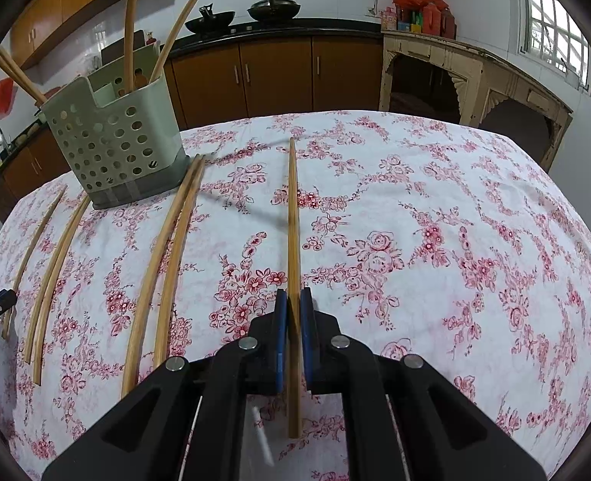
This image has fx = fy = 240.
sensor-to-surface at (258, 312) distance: 128mm
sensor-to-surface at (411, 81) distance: 1054mm
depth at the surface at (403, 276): 139mm
